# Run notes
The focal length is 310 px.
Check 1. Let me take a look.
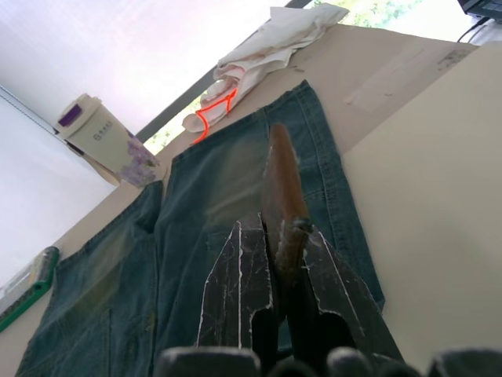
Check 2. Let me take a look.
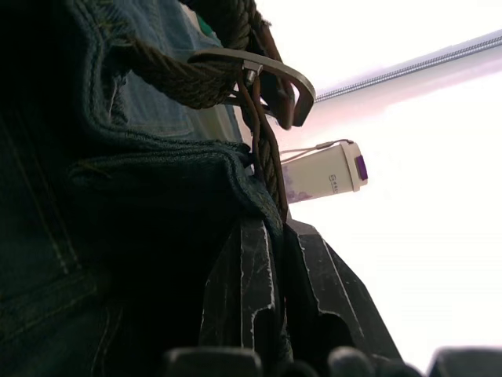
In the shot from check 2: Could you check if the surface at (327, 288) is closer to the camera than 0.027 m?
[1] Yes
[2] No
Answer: [2] No
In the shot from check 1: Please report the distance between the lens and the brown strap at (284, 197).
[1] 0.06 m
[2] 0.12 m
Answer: [1] 0.06 m
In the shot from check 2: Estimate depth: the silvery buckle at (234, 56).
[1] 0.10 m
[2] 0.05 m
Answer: [1] 0.10 m
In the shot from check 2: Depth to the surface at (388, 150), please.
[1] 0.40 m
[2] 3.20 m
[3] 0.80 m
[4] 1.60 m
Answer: [3] 0.80 m
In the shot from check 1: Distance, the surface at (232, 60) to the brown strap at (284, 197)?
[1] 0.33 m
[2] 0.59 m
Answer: [2] 0.59 m
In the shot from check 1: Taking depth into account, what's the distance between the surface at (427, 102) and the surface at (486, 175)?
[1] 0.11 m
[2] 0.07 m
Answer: [1] 0.11 m
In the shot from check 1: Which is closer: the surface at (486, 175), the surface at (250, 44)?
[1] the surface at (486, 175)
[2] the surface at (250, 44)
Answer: [1] the surface at (486, 175)
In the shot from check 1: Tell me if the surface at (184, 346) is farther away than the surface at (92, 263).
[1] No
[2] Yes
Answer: [1] No
